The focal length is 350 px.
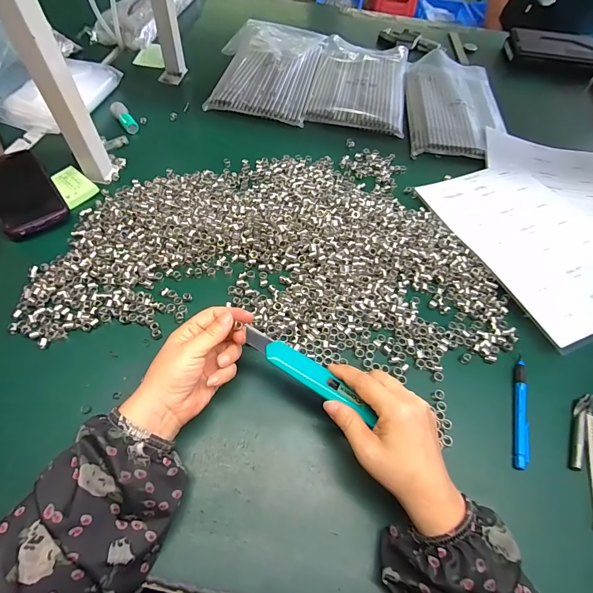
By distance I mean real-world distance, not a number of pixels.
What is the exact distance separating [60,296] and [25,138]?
1.142 feet

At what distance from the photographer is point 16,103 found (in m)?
0.565

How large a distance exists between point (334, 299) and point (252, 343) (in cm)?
14.0

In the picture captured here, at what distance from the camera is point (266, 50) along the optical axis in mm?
740

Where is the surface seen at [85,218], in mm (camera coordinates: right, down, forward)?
(-289, -106, 482)

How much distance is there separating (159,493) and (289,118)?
0.614 meters

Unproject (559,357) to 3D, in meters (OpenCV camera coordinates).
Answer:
(0.301, 0.070, 0.402)

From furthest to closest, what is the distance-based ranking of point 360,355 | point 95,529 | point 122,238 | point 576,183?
point 576,183, point 122,238, point 360,355, point 95,529

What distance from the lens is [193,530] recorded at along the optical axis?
0.992ft

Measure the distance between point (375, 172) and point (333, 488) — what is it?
47.1 cm

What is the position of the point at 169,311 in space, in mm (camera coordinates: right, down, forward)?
(-150, 18, 414)

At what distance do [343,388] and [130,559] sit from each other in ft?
0.690

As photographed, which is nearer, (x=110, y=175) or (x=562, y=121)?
(x=110, y=175)

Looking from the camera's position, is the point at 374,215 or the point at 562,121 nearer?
the point at 374,215

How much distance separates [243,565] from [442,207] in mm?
509

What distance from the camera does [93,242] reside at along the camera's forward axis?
0.452 m

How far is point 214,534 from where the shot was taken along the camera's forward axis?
0.987 ft

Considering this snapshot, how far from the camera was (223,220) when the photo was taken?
46.8 centimetres

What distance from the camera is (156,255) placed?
1.466 ft

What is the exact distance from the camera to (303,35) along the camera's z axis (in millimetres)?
790

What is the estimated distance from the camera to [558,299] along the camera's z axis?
0.441 m

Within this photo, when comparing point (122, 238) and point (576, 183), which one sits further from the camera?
point (576, 183)

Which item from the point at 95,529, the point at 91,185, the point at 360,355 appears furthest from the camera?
the point at 91,185
